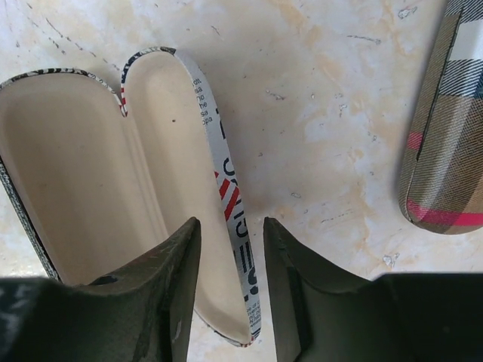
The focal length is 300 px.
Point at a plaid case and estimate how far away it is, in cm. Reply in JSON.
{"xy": [441, 181], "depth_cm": 15.2}
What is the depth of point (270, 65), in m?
0.159
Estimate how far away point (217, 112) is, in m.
0.119
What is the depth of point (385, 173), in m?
0.185
